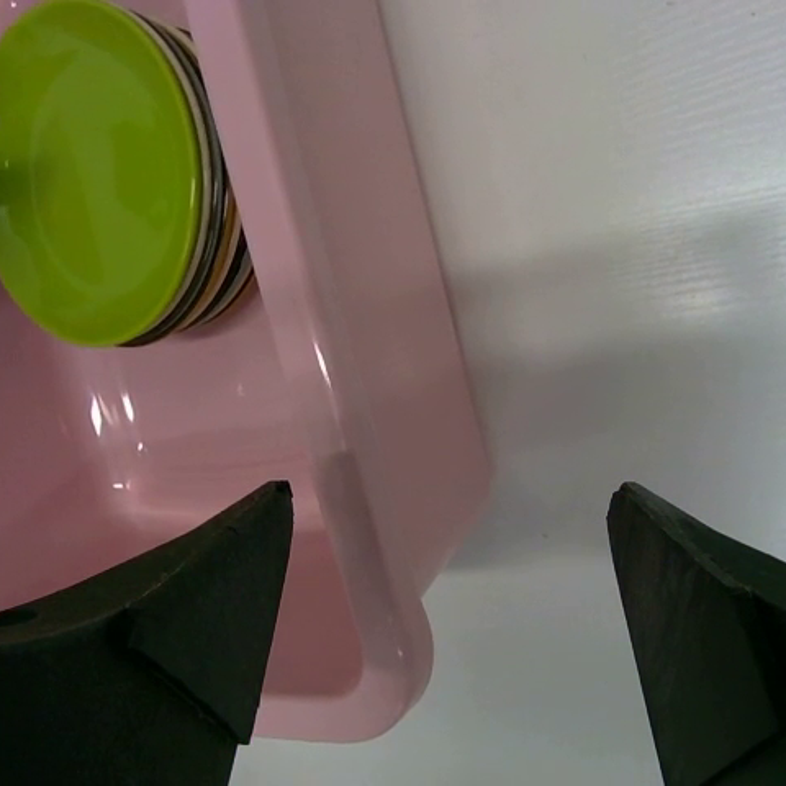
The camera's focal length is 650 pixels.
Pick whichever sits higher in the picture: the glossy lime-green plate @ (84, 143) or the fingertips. The glossy lime-green plate @ (84, 143).
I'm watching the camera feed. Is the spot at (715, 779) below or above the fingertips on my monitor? Below.
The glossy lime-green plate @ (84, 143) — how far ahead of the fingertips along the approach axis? 7.8 inches.
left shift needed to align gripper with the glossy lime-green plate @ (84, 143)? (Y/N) Y.
